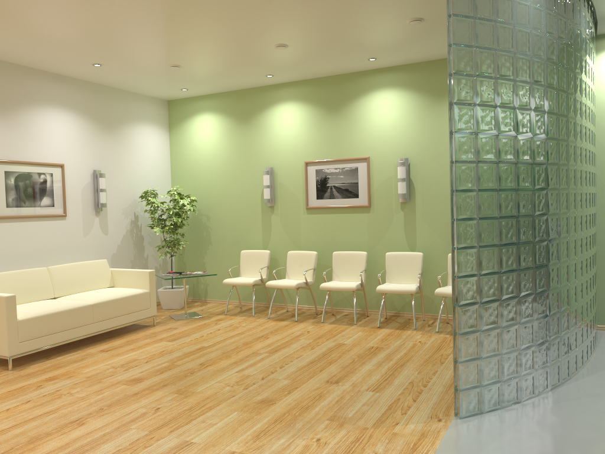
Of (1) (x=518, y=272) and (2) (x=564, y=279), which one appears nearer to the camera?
(1) (x=518, y=272)

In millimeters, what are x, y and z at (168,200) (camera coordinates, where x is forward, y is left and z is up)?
(8739, 2232, 448)

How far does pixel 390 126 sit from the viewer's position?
7.04 meters

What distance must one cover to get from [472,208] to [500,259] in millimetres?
454

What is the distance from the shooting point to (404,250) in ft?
23.1

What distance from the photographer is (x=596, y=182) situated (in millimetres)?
5620

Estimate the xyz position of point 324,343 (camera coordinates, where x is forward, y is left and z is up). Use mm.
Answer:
(5819, -246, -1289)

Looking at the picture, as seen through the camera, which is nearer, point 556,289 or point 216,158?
point 556,289

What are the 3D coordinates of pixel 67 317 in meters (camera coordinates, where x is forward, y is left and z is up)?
(5.72, 2.56, -0.99)

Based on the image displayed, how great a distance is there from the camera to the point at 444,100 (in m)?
6.71

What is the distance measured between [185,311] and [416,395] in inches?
166

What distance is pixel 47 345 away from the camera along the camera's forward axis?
5504 millimetres

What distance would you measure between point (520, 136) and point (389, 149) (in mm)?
3234

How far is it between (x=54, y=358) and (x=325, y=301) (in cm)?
324

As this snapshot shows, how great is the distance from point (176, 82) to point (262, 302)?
138 inches

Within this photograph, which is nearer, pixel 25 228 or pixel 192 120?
pixel 25 228

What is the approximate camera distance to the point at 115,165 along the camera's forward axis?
25.3ft

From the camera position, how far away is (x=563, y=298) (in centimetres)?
432

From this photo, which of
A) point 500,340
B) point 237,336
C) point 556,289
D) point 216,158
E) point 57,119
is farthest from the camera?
point 216,158

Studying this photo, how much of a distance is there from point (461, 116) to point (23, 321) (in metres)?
4.57

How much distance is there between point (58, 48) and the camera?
228 inches

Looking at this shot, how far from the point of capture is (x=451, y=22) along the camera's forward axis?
141 inches

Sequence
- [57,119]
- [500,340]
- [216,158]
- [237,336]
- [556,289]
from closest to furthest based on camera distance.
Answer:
[500,340], [556,289], [237,336], [57,119], [216,158]
